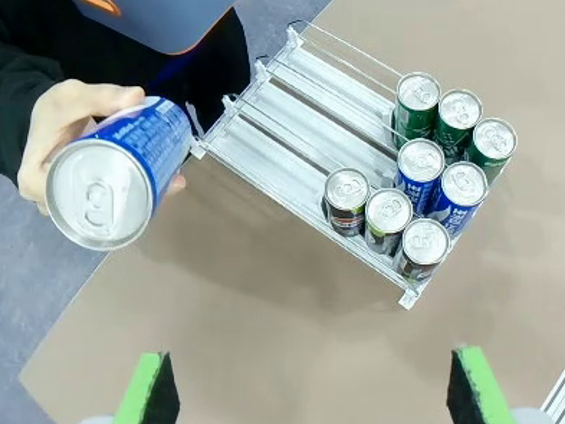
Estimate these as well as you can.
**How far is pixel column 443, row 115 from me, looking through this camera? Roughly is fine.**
56 centimeters

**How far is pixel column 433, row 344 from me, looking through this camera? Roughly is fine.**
62 centimeters

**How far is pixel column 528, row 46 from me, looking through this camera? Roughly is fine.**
73 centimeters

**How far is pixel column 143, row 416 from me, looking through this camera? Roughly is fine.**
11 centimeters

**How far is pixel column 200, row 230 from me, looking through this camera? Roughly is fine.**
71 centimeters

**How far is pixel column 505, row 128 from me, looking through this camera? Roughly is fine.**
54 centimeters

